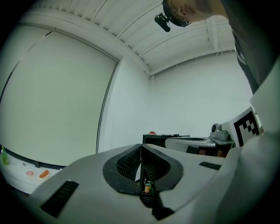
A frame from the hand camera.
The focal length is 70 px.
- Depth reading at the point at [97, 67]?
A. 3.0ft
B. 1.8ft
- A
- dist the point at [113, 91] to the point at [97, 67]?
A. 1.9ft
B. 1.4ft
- A
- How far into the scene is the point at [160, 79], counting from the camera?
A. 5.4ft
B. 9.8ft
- A
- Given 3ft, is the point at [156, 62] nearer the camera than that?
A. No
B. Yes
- A
